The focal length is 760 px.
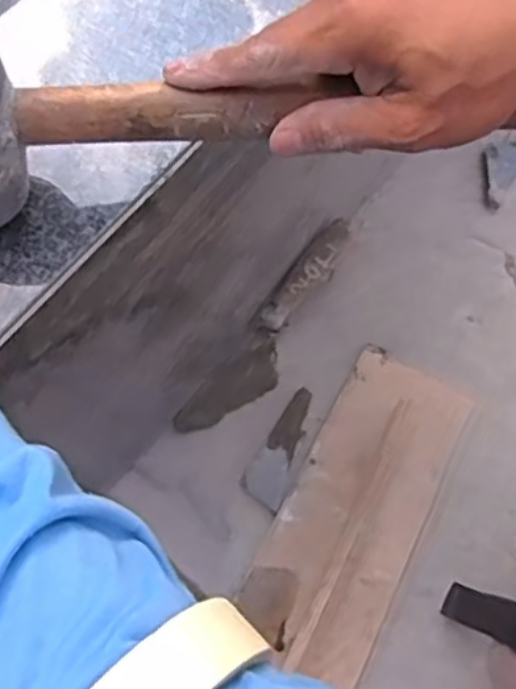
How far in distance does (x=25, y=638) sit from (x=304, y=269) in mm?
539

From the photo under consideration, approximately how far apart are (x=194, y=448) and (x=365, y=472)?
0.567 feet

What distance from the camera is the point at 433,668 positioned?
2.405 feet

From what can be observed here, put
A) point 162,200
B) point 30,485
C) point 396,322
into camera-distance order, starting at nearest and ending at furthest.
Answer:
point 30,485 → point 162,200 → point 396,322

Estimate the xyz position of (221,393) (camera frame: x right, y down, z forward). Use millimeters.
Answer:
(-38, 48, 802)

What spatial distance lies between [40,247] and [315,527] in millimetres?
473

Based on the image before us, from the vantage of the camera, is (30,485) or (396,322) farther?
(396,322)

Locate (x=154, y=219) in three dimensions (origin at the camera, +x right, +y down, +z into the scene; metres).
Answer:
(-0.055, -0.068, 0.403)

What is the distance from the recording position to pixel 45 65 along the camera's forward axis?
39.3 cm

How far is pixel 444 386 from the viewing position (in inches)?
31.27

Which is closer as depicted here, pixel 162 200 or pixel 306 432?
pixel 162 200

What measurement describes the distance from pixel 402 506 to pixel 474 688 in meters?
0.164

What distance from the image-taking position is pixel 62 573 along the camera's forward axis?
0.274m

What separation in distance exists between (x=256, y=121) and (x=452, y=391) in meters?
0.529

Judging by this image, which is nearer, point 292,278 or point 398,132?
point 398,132

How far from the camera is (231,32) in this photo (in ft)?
1.314

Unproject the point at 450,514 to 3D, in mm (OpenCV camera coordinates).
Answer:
(189, 163, 772)

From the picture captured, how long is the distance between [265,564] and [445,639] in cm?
17.7

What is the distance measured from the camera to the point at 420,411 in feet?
2.566

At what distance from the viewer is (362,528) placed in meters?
0.754

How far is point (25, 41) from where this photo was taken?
15.54 inches

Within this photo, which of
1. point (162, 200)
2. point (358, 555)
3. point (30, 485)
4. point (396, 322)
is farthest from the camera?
point (396, 322)

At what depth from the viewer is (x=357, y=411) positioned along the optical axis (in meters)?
0.783
